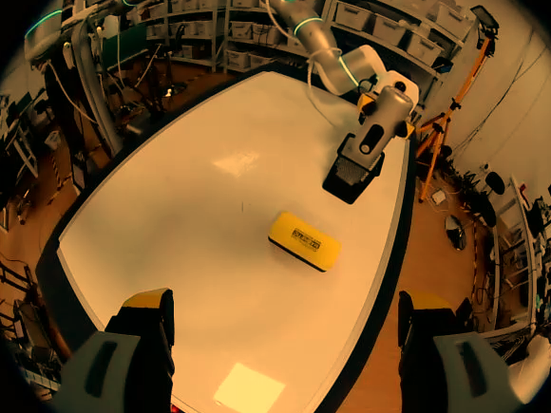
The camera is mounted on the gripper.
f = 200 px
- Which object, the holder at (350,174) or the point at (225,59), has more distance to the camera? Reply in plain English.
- Between the holder at (350,174) and the point at (225,59), the greater distance from the camera belongs to the point at (225,59).
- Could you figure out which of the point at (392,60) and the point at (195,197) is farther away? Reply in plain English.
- Of the two, the point at (392,60) and the point at (195,197), the farther is the point at (392,60).
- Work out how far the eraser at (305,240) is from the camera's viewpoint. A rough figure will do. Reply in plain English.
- The distance between the lens and the eraser at (305,240) is 30 centimetres.
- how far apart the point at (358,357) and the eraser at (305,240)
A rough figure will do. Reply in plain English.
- The vector from the point at (358,357) to the eraser at (305,240) has a length of 22 centimetres.
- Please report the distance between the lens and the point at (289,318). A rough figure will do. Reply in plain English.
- The camera's distance to the point at (289,318) comes out to 26 centimetres.
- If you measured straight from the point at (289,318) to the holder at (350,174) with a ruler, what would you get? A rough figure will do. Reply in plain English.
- The actual distance between the point at (289,318) and the holder at (350,174) is close to 25 centimetres.
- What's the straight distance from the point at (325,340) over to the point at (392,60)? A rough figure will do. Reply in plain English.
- The segment joining the point at (325,340) and the point at (392,60) has a length of 234 centimetres.
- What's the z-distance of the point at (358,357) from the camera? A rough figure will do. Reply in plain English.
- Along the camera's viewing axis, the point at (358,357) is 23 centimetres out.
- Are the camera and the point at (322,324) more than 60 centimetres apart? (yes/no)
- No.
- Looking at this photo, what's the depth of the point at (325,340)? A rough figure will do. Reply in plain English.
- The estimated depth of the point at (325,340) from the camera is 24 centimetres.
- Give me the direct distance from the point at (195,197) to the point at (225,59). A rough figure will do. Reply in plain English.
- As the crow flies, the point at (195,197) to the point at (225,59) is 251 centimetres.
